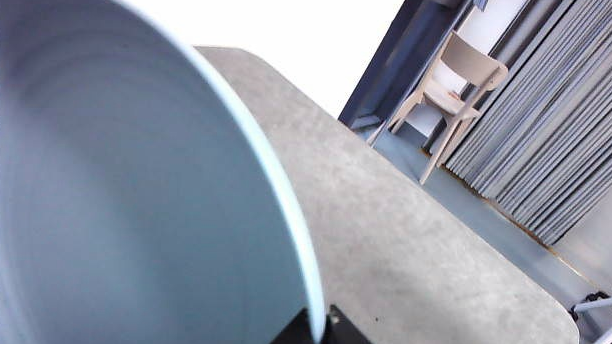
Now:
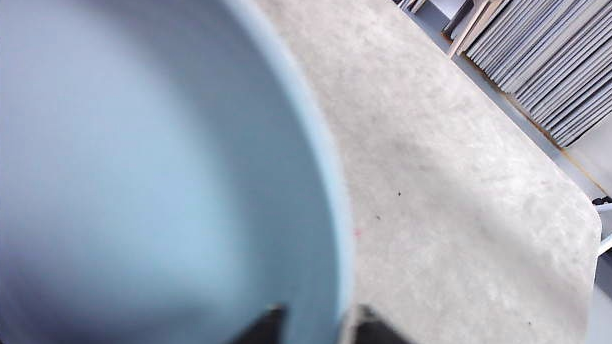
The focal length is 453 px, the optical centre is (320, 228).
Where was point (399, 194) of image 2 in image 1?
[376, 320]
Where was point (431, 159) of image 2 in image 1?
[406, 283]
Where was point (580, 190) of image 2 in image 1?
[555, 299]
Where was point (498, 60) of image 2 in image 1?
[475, 170]
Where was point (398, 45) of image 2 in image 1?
[371, 180]
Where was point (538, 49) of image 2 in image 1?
[511, 158]
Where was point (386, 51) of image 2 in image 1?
[360, 187]
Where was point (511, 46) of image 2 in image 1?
[486, 157]
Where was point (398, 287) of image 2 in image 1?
out of view
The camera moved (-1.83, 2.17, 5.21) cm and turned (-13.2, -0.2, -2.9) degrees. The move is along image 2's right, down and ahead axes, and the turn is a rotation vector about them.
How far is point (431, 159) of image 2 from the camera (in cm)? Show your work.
Match in image 1: (406, 283)
Lens distortion: small
Without the rotation = (406, 283) rotated by (13.2, 0.2, 2.9) degrees = (407, 183)
Parallax in x = 407 - 431 = -24 px
Pixels from centre = 407 - 320 = 87 px
Depth = (focal length × move right - pixels from centre × move ahead) / parallax = (453 × (-1.83) - 87 × 5.21) / (-24) = (-828.99 - 453.27) / (-24) = -1282.26 / (-24) = 53.4 cm
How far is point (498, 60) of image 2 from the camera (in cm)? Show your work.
Match in image 1: (475, 170)
Lens distortion: small
Without the rotation = (475, 170) rotated by (13.2, 0.2, 2.9) degrees = (491, 67)
Parallax in x = 491 - 498 = -7 px, too small to triangulate
Estimated depth ≈ 309.8 cm
